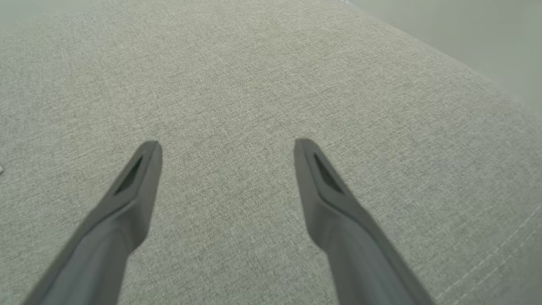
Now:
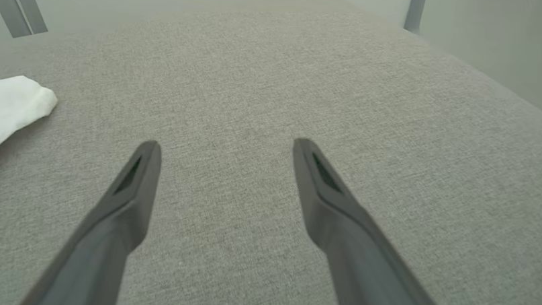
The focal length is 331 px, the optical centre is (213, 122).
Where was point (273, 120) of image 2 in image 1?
[184, 110]
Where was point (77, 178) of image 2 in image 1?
out of view
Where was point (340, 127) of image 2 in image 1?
[254, 106]
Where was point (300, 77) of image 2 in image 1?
[213, 58]
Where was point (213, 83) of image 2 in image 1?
[120, 77]
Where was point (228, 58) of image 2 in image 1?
[137, 47]
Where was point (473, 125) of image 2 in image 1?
[385, 83]
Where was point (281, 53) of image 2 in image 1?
[193, 35]
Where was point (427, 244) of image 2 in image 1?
hidden
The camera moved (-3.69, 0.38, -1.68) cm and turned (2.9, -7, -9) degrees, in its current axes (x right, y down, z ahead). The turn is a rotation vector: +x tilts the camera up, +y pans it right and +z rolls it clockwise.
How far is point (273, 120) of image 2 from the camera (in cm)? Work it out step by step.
Same point in image 1: (184, 110)
Lens distortion: small
With the camera's turn undone = (184, 110) rotated by (-2.9, 7, 9) degrees = (225, 126)
Parallax in x = 225 − 273 = -48 px
Pixels from centre = 225 − 213 = 12 px
Depth = (focal length × move right − pixels from centre × move ahead) ÷ parallax = (331 × (-3.69) − 12 × (-1.68)) ÷ (-48) = (-1221.39 − (-20.16)) ÷ (-48) = -1201.23 ÷ (-48) = 25.0 cm
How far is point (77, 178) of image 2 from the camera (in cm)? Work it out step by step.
Same point in image 1: out of view, so can't triangulate
Depth ≈ 21.9 cm
